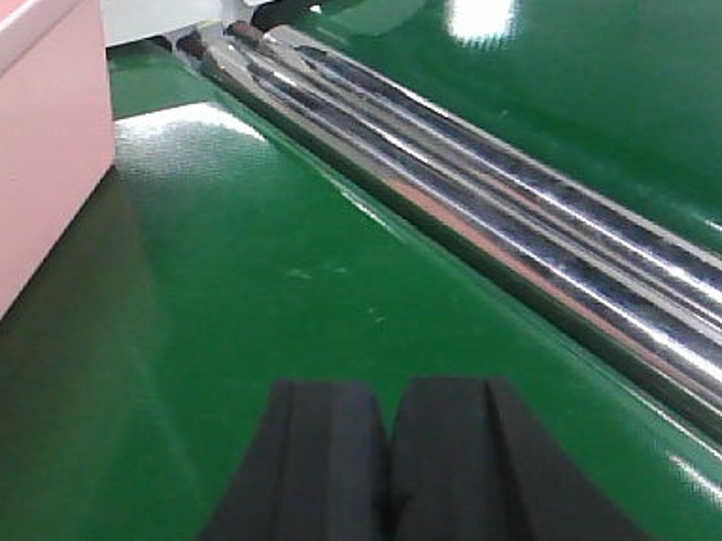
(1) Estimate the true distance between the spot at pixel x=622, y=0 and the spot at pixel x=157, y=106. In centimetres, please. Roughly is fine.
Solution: Around 31 centimetres, point to point.
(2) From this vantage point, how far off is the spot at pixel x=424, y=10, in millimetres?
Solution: Roughly 595 millimetres.
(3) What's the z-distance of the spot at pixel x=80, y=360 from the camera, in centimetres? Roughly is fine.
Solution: It's 33 centimetres away.
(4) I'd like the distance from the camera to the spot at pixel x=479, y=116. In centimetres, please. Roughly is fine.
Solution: Around 48 centimetres.
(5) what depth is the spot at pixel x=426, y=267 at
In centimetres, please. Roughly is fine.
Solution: It's 37 centimetres away.
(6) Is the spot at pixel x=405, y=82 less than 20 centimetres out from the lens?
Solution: no
